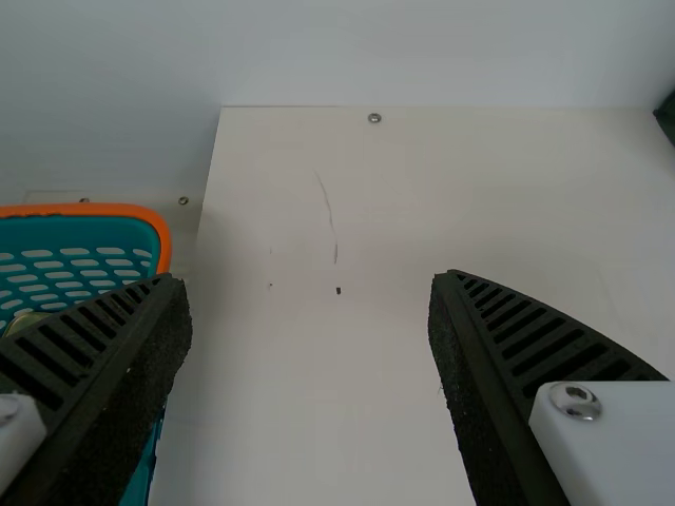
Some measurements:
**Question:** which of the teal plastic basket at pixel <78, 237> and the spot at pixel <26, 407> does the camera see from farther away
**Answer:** teal plastic basket at pixel <78, 237>

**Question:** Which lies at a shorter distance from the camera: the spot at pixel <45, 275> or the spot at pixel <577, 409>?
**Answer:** spot at pixel <577, 409>

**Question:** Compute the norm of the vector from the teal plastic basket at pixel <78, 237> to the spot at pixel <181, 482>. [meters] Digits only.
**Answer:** 0.22

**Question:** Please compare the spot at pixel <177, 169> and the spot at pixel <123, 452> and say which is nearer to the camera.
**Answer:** spot at pixel <123, 452>

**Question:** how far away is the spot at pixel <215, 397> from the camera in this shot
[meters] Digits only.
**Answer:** 0.31

